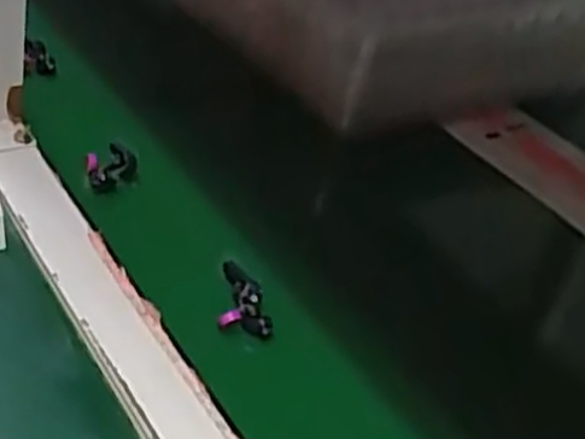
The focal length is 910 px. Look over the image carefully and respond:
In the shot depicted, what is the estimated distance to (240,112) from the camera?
710 millimetres

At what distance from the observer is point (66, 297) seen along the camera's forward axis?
480mm

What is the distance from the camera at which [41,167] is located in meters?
0.582

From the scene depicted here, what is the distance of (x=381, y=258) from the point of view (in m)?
0.836

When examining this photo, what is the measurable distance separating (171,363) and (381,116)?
29.4cm

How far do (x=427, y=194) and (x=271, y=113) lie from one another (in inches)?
5.91

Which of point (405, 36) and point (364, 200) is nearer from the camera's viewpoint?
point (405, 36)

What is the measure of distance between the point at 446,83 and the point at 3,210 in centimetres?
34.0

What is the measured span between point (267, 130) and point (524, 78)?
0.629 ft

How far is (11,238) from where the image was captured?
1.689 feet

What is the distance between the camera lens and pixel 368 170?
711mm

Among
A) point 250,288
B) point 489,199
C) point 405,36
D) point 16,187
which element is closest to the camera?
point 250,288

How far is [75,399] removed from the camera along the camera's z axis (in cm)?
42.3

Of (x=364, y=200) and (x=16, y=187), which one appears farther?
(x=364, y=200)

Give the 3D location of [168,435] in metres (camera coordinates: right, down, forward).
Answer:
(-0.057, 0.100, 0.418)

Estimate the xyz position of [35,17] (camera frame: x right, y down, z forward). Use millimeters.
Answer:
(-197, -157, 695)

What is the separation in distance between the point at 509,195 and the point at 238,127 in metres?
0.239

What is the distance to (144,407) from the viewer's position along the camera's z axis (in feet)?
1.402

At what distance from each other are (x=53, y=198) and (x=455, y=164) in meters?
0.329

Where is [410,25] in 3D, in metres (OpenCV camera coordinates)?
(0.077, -0.131, 0.665)

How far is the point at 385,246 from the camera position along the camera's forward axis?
820 millimetres

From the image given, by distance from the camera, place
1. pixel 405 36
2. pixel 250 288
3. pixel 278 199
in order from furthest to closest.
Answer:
pixel 278 199 > pixel 405 36 > pixel 250 288
